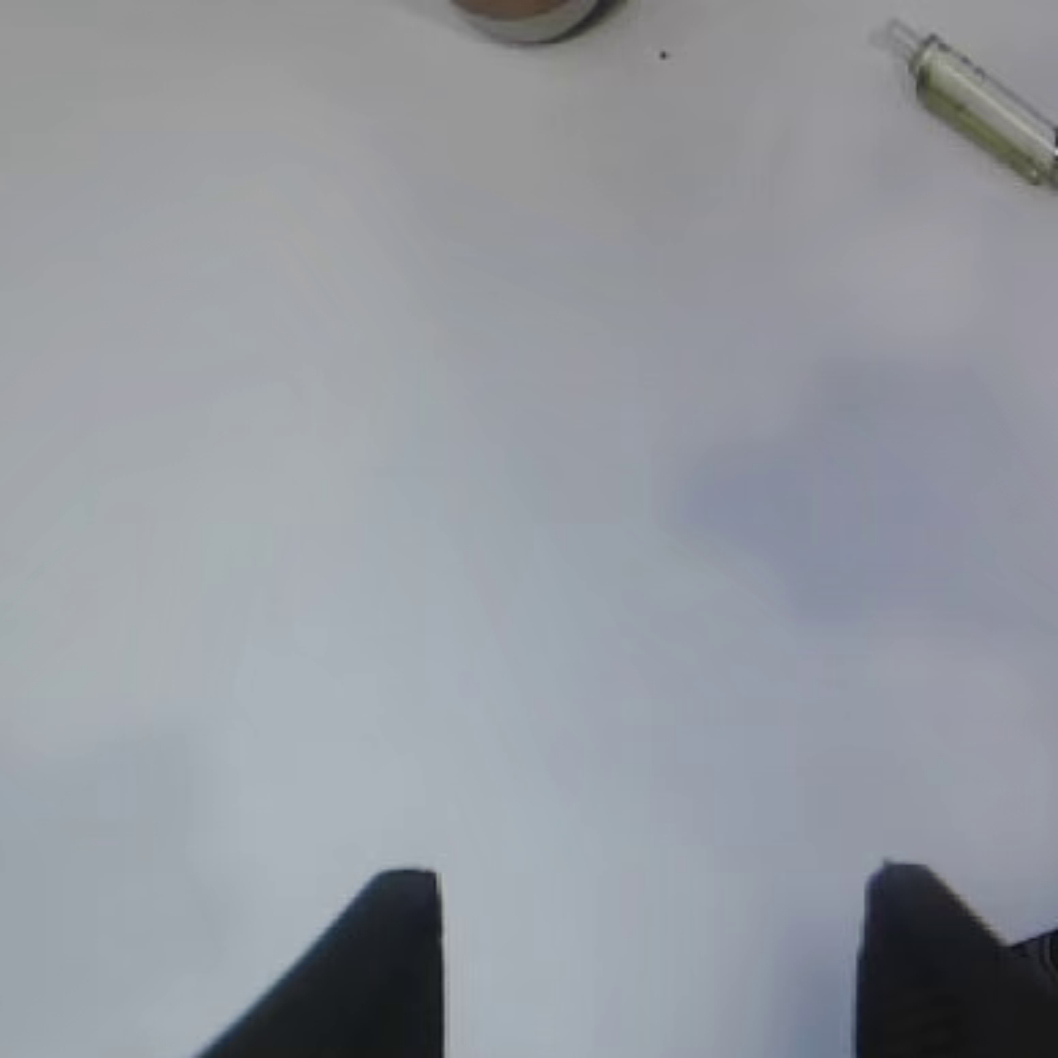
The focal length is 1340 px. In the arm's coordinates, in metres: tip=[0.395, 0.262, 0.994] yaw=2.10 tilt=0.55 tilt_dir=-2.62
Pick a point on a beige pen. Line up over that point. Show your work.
Beige pen: at (958, 94)
Going straight down, the gripper lands at: (630, 896)
Gap right in the image ≈ 0.086 m
Gap up in the image ≈ 0.212 m
Image right, in the arm's axes = (cos(yaw), sin(yaw)) = (cos(2.10), sin(2.10)) = (-0.505, 0.863)
Image up, in the arm's axes = (-sin(yaw), cos(yaw)) = (-0.863, -0.505)
Move = gap right * image right + gap up * image up = 0.086 * (-0.505, 0.863) + 0.212 * (-0.863, -0.505) = (-0.226, -0.033) m
New position = tip + move = (0.395, 0.262) + (-0.226, -0.033) = (0.169, 0.229) m
Distance to move = sqrt((-0.226)^2 + (-0.033)^2) = 0.228 m
Lined up before moving (within 0.02 m)? 0.228 >= 0.02, so no
